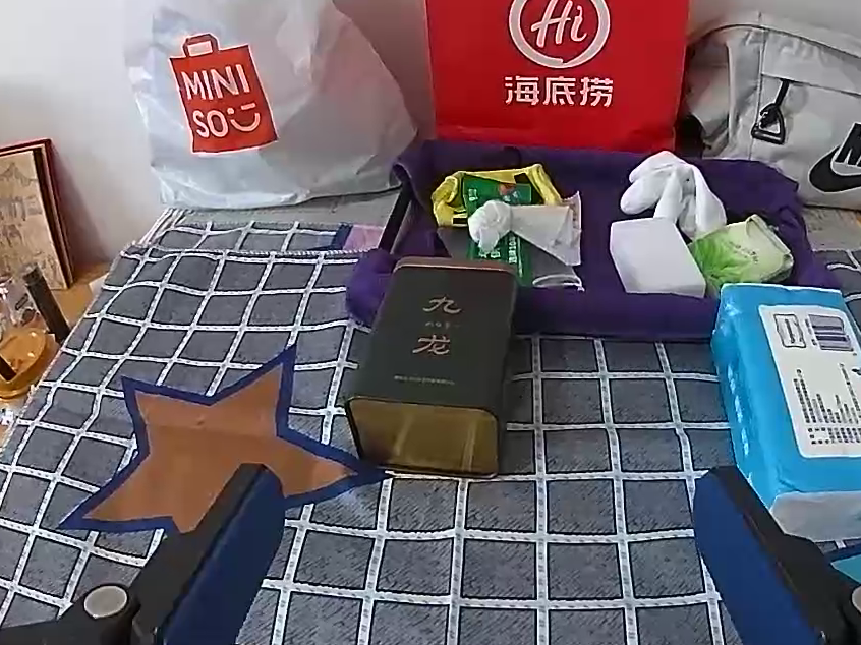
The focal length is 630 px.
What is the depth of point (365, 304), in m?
0.423
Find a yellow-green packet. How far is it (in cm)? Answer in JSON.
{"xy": [491, 193], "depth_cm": 49.5}
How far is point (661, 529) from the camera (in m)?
0.313
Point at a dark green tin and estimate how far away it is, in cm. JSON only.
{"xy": [435, 366], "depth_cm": 32.1}
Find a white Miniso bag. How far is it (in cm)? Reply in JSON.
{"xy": [236, 51], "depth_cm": 42.2}
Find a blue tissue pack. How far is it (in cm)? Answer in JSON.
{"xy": [806, 397], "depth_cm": 30.6}
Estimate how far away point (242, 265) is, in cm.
49.0
